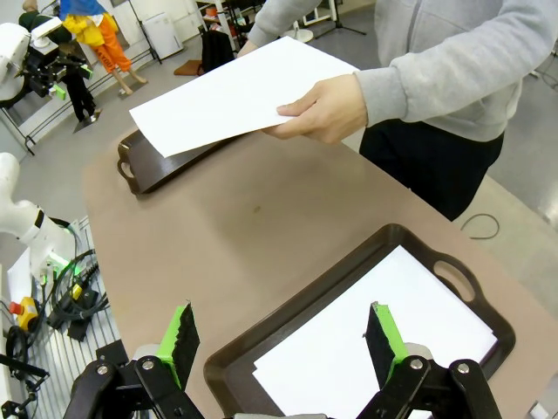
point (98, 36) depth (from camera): 253.5cm.
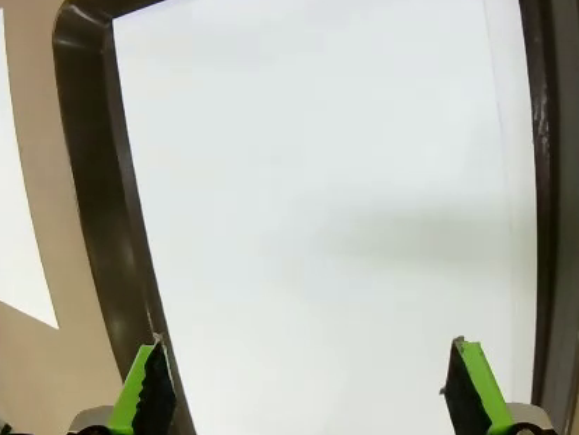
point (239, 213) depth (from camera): 26.2cm.
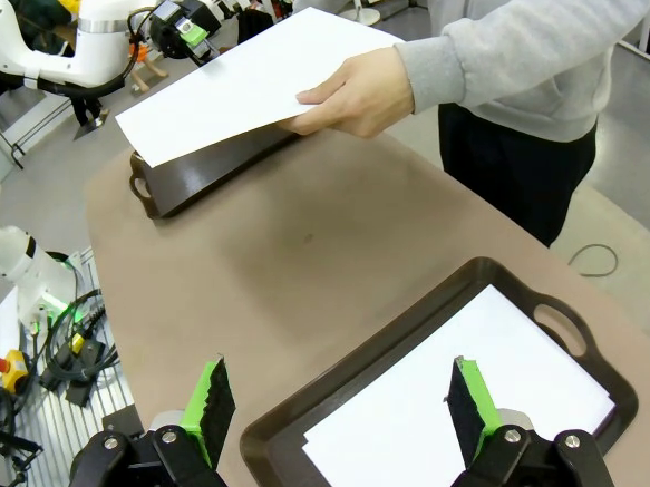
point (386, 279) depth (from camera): 53.6cm.
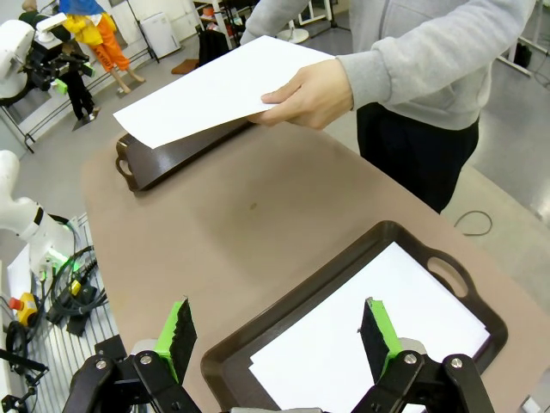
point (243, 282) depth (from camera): 51.8cm.
